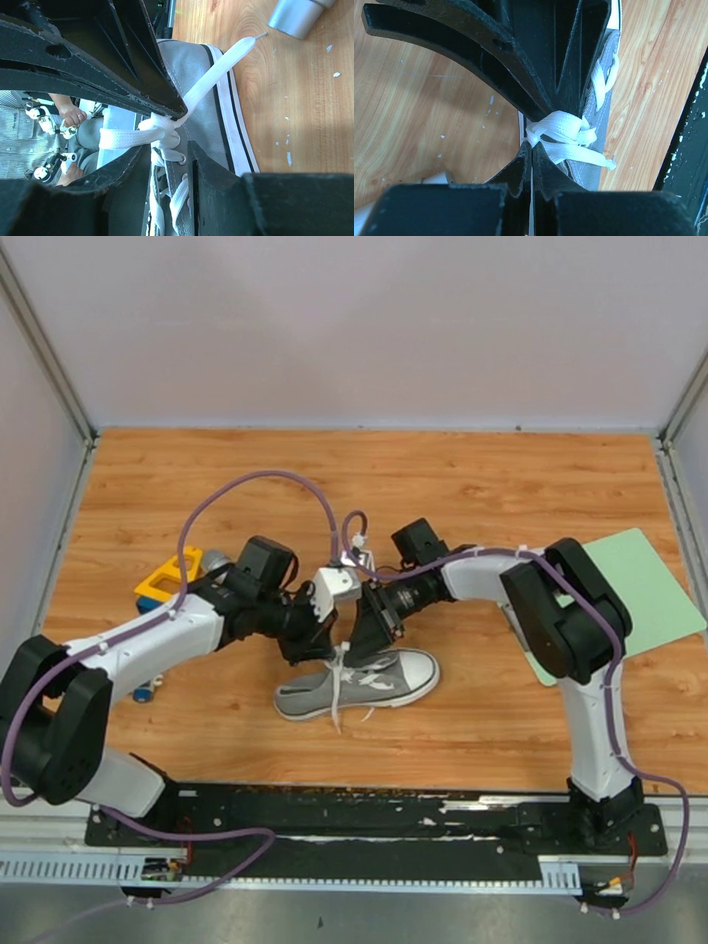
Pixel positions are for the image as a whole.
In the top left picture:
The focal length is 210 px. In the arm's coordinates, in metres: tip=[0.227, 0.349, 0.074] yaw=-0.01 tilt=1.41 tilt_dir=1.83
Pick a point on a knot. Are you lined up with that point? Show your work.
Knot: pixel (159, 128)
Spot straight below the gripper: (168, 142)
Error right in the picture: about 0.013 m, ignoring height (the point only appears left of the landing spot because of the viewpoint)
Error up in the picture: about 0.004 m
Picture right, in the arm's axes = (cos(yaw), sin(yaw)) = (cos(-0.01), sin(-0.01)) = (1.000, -0.010)
Picture up, in the arm's axes = (-sin(yaw), cos(yaw)) = (0.010, 1.000)
Move = error right * picture right + error up * picture up = 0.013 * (1.000, -0.010) + 0.004 * (0.010, 1.000) = (0.013, 0.004) m
New position = tip + move = (0.227, 0.349) + (0.013, 0.004) = (0.240, 0.353) m
Distance to move = sqrt(0.013^2 + 0.004^2) = 0.014 m
Lined up (within 0.02 m)? 0.014 < 0.02, so yes
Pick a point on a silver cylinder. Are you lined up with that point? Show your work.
Silver cylinder: pixel (295, 15)
Spot straight below the gripper: (168, 142)
Error right in the picture: about 0.083 m
Error up in the picture: about 0.064 m
Picture right, in the arm's axes = (cos(yaw), sin(yaw)) = (cos(-0.01), sin(-0.01)) = (1.000, -0.010)
Picture up, in the arm's axes = (-sin(yaw), cos(yaw)) = (0.010, 1.000)
Move = error right * picture right + error up * picture up = 0.083 * (1.000, -0.010) + 0.064 * (0.010, 1.000) = (0.084, 0.063) m
New position = tip + move = (0.227, 0.349) + (0.084, 0.063) = (0.311, 0.412) m
Distance to move = sqrt(0.084^2 + 0.063^2) = 0.105 m
Lined up (within 0.02 m)? 0.105 >= 0.02, so no
